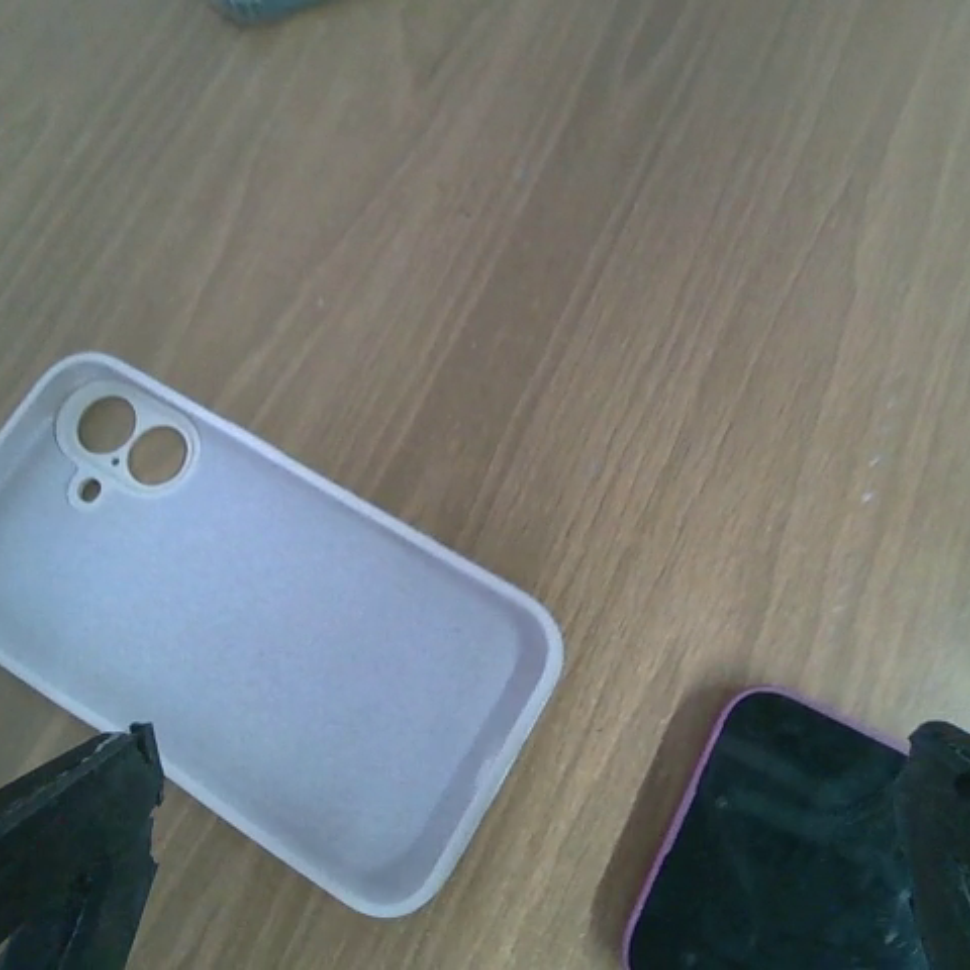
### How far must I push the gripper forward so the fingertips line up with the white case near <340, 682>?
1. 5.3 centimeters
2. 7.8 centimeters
2. 7.8 centimeters

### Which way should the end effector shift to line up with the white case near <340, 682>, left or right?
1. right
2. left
2. left

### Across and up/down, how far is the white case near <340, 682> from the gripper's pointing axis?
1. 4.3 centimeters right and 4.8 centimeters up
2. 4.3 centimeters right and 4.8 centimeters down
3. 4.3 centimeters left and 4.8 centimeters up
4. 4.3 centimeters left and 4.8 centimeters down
4. 4.3 centimeters left and 4.8 centimeters down

